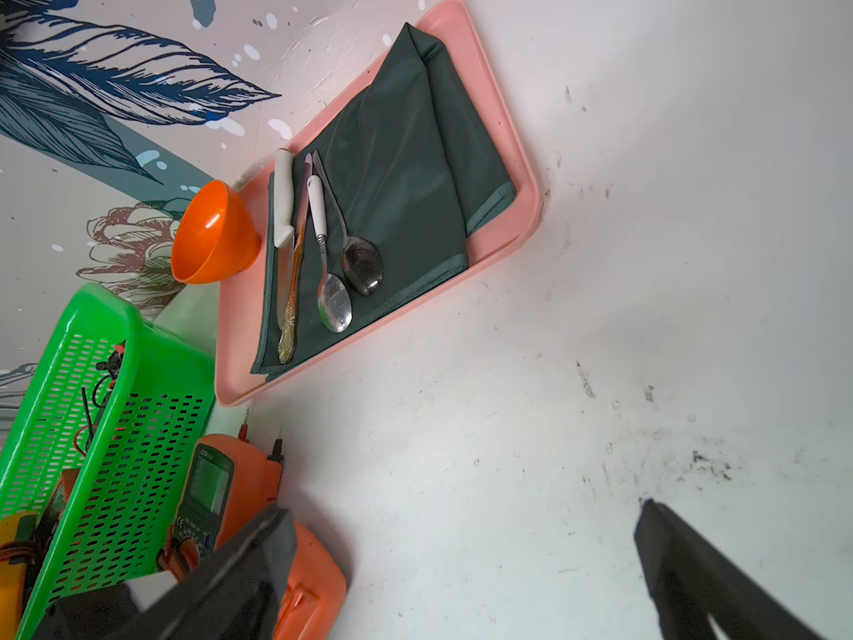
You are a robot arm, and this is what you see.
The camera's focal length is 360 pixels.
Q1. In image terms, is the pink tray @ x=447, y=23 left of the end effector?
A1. yes

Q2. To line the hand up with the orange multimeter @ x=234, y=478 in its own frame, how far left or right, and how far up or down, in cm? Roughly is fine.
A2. 18cm left; 15cm down

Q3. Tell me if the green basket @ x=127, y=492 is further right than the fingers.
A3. no

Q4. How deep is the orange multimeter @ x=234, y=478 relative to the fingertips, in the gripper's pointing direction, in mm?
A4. 135mm

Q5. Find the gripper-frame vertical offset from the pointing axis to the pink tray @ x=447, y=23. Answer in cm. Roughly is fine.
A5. 17cm up

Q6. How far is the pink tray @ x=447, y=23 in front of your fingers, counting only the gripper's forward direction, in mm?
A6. 355mm

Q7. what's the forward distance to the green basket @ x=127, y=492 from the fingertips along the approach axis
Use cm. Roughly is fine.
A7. 17cm

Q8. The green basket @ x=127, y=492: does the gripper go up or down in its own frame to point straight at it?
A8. down

